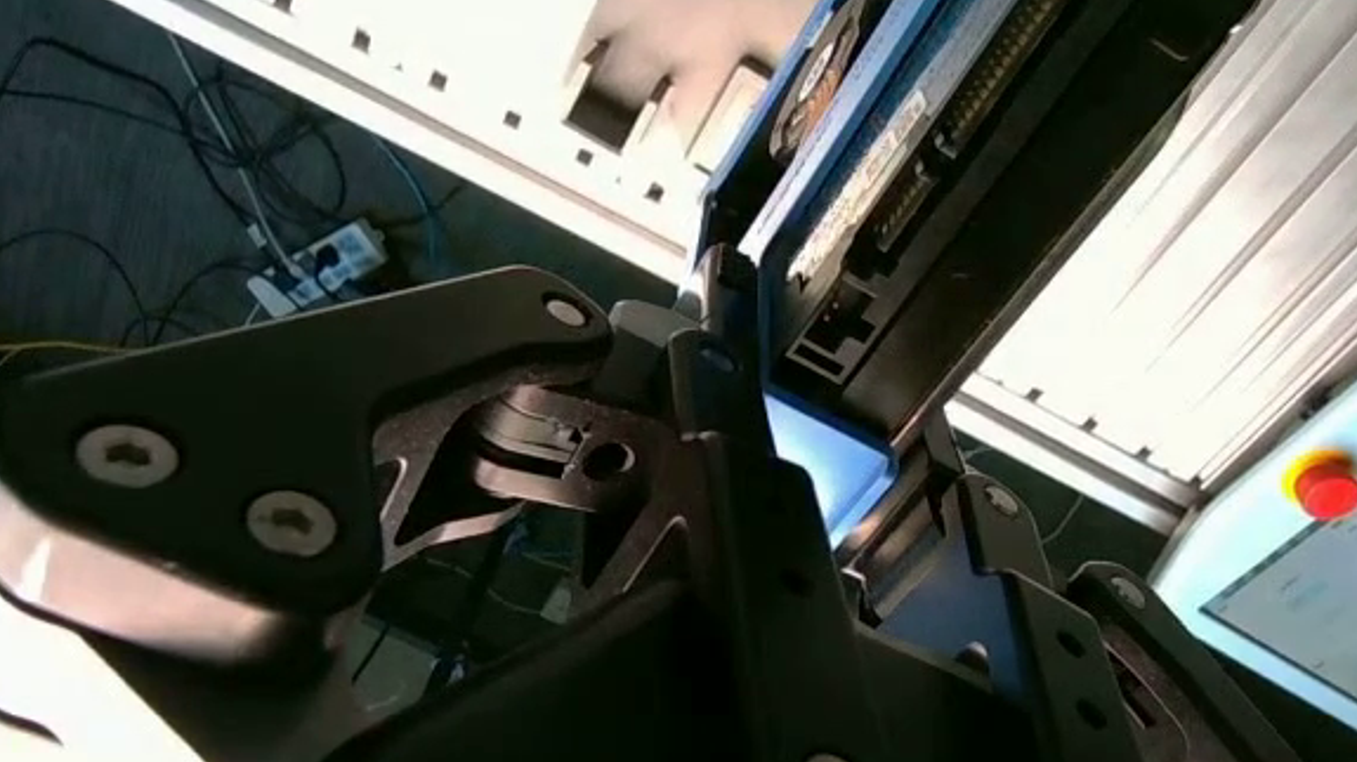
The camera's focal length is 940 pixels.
### In this image, is the red button narrower than 0.6 inches?
1: No
2: Yes
1

### Could you estimate how far the disk is from the camera?
1: 7.7 inches
2: 3.0 inches
3: 4.8 inches
3

### how far away is the red button at (1325, 487) from the pale pendant at (1344, 557)
1: 1.5 inches
2: 2.9 inches
3: 1.0 inches
4: 2.1 inches
2

